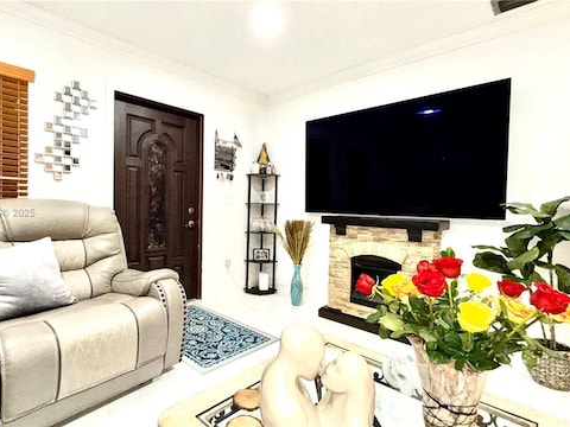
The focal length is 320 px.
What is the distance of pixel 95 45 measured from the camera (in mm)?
2454

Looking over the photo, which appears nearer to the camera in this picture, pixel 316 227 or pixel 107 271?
pixel 107 271

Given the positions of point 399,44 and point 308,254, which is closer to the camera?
point 399,44

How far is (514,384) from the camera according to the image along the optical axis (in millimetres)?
1981

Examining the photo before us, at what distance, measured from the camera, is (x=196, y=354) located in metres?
2.13

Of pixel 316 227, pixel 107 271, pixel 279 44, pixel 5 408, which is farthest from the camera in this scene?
pixel 316 227

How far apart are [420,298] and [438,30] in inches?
97.9

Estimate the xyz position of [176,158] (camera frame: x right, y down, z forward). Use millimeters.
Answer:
(-1096, -553, 3119)

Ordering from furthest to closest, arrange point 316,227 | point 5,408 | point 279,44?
1. point 316,227
2. point 279,44
3. point 5,408

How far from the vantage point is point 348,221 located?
9.72ft

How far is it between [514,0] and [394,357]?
2.46 meters

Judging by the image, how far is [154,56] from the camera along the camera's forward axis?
9.22 feet

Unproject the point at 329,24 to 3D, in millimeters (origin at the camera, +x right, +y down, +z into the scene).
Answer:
(321, -1405, 2394)

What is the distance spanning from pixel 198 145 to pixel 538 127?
284 cm

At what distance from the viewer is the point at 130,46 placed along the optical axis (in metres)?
2.63

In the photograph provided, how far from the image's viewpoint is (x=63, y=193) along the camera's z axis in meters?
2.31

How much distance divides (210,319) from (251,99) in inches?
99.1

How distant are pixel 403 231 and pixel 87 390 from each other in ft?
7.85

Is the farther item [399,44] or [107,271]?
[399,44]

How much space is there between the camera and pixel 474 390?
2.72 ft

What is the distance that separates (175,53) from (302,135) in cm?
152

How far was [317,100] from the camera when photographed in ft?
11.4

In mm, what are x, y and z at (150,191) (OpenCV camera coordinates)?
(-1285, -208, 2934)
